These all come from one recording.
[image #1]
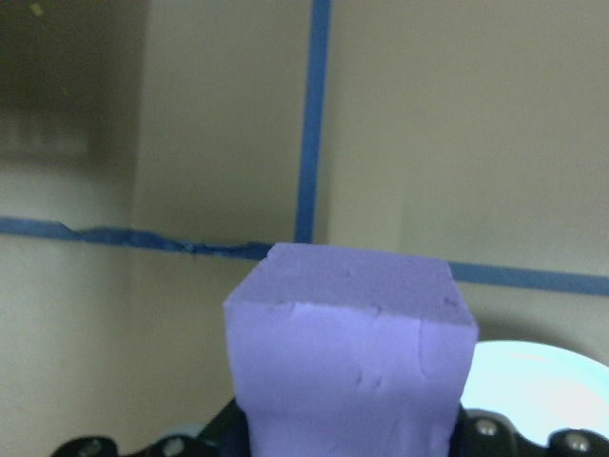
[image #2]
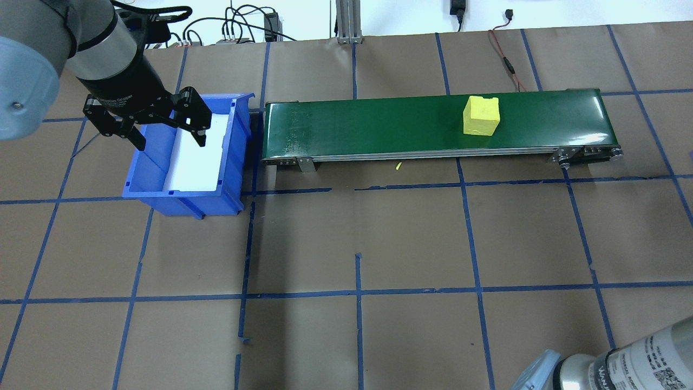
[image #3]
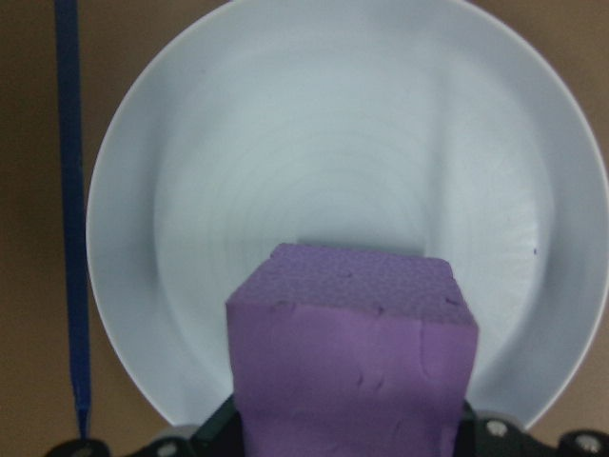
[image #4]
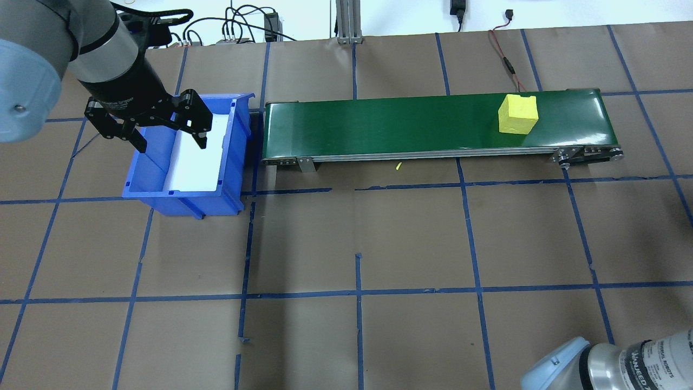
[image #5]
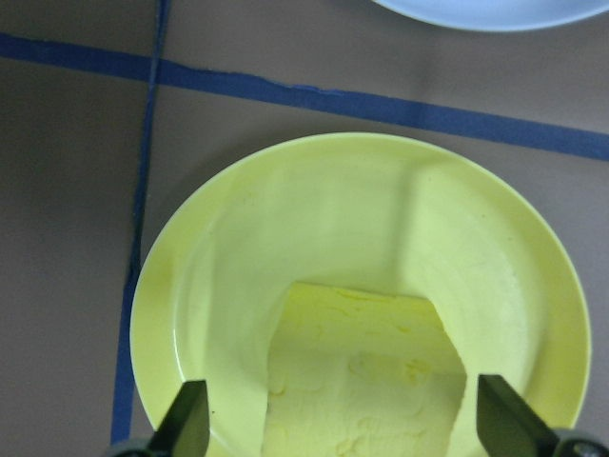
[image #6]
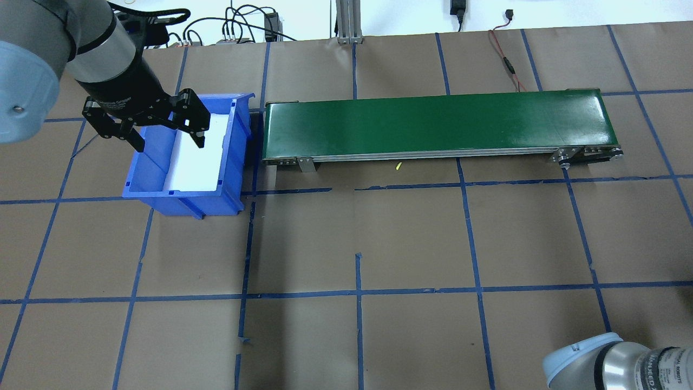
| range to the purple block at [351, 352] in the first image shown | 11 centimeters. |
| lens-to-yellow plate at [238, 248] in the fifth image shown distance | 19 centimeters. |
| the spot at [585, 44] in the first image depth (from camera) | 22 centimeters. |
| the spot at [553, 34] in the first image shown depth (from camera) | 22 centimeters. |
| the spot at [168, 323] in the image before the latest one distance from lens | 20 centimeters. |
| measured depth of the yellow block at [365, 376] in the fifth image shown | 14 centimeters. |
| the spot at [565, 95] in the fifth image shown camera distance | 17 centimeters. |
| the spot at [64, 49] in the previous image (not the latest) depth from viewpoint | 19 centimeters. |
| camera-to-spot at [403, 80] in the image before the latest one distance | 18 centimeters. |
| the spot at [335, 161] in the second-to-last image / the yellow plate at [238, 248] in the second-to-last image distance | 6 centimeters. |
